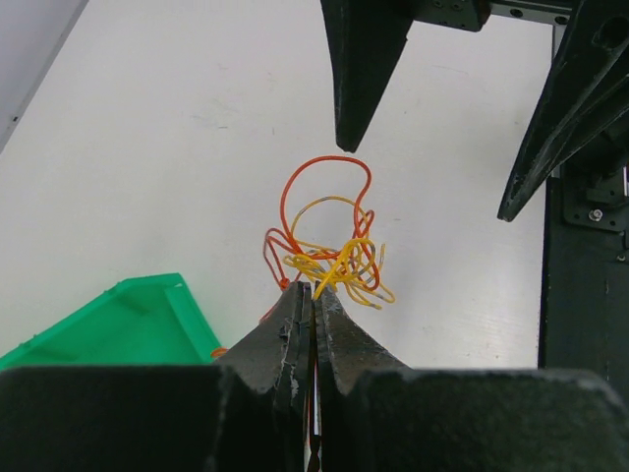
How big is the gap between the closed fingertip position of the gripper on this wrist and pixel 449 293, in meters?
0.36

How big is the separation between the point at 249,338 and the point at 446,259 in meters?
0.42

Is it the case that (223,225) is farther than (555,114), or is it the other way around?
(223,225)

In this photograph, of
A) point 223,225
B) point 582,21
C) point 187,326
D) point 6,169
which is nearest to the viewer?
point 582,21

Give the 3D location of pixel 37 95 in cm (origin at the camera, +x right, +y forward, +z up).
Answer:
(-39.3, 60.4, 19.9)

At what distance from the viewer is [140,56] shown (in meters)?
0.62

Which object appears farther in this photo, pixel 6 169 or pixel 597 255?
pixel 6 169

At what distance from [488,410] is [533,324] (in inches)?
19.01

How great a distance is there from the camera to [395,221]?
1.656 feet

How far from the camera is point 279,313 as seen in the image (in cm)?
11.0

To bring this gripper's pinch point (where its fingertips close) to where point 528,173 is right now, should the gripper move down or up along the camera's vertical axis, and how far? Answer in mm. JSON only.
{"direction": "up", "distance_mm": 44}

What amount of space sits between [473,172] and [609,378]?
0.872 ft

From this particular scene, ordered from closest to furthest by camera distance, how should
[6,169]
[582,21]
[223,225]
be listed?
[582,21] < [223,225] < [6,169]

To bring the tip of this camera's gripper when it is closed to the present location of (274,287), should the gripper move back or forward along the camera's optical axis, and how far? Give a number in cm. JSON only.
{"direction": "forward", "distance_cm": 33.4}

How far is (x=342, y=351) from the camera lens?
0.279 ft

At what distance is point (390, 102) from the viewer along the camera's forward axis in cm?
56.7

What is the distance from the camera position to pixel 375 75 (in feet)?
0.72

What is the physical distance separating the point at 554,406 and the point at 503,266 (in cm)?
48.8

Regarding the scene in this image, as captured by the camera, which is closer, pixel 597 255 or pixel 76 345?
pixel 76 345

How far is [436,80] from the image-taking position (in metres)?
0.58

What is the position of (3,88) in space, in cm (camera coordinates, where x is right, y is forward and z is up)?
(-42.6, 58.3, 20.1)

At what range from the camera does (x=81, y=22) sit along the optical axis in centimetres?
65.4

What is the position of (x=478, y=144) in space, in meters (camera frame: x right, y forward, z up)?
(0.207, 0.538, 0.116)

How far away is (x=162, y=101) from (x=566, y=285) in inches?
21.94

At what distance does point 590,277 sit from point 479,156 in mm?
188

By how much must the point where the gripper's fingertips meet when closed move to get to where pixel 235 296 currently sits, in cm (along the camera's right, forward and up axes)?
(-8.9, 33.2, -4.8)

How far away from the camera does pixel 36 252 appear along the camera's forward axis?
515mm
